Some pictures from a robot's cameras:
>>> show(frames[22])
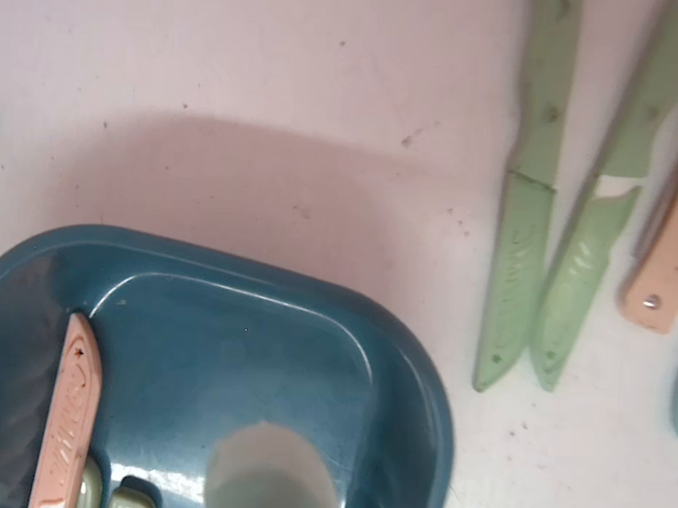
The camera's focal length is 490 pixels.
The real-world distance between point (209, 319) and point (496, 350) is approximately 12.5 cm.
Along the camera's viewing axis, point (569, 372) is 22.3 cm out.
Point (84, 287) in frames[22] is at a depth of 20.7 cm.
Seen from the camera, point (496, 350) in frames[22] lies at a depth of 21.6 cm.
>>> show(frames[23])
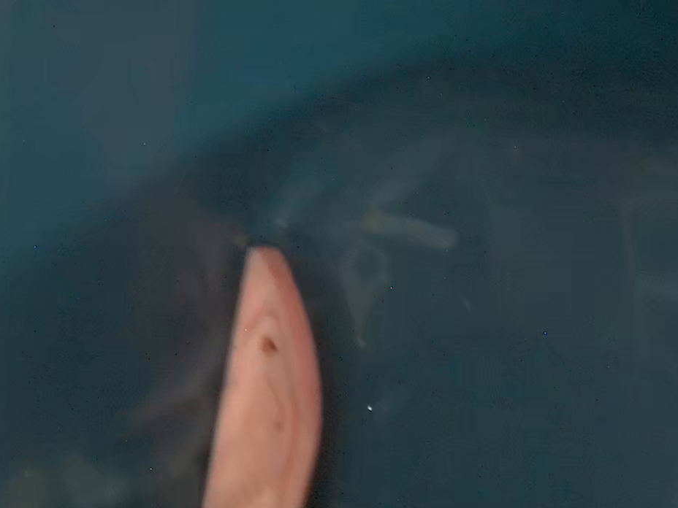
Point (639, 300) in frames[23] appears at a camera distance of 7.6 cm.
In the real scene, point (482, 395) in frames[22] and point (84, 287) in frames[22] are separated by 18.2 cm, point to point.
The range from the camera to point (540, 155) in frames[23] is 7.7 cm.
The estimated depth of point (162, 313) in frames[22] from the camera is 21.1 cm.
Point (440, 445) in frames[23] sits 9.1 cm from the camera.
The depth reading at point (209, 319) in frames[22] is 21.2 cm.
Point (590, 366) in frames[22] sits 22.3 cm from the camera.
